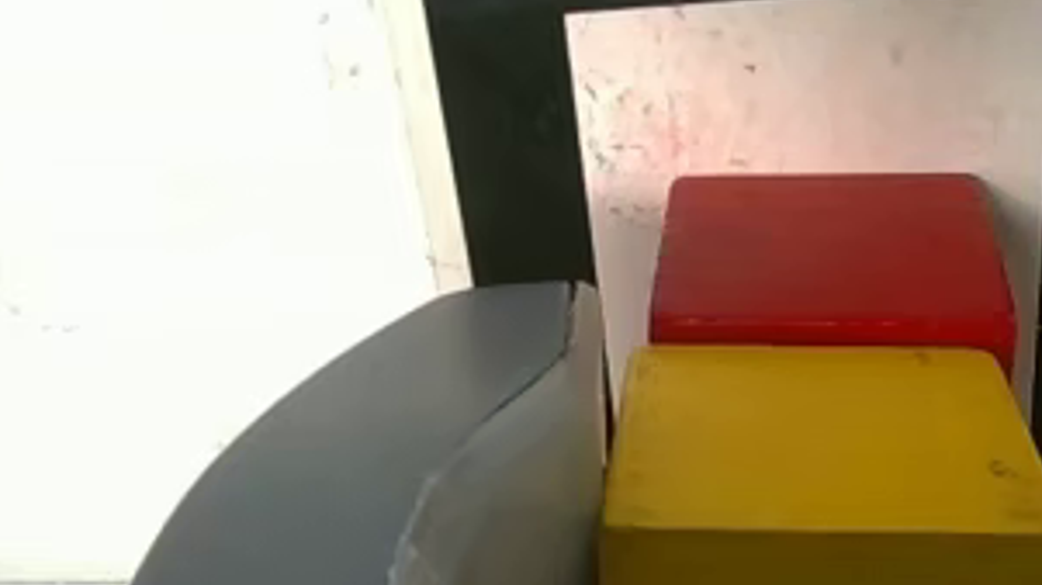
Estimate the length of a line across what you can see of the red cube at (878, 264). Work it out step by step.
Real span ~ 4.0 cm
Opposite edges: (663, 247), (1004, 274)
Span in the image = sqrt((1004 - 663)**2 + (274 - 247)**2) = 342 px
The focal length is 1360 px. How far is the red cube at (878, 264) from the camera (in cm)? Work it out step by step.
Depth = focal length * real span / span in the image = 1360 * 4.0 / 342 = 15.9 cm
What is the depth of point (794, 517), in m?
0.115
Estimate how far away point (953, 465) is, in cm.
12.2
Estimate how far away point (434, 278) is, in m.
0.196
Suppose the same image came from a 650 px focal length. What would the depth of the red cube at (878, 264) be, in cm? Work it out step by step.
Depth = focal length * real span / span in the image = 650 * 4.0 / 342 = 7.6 cm
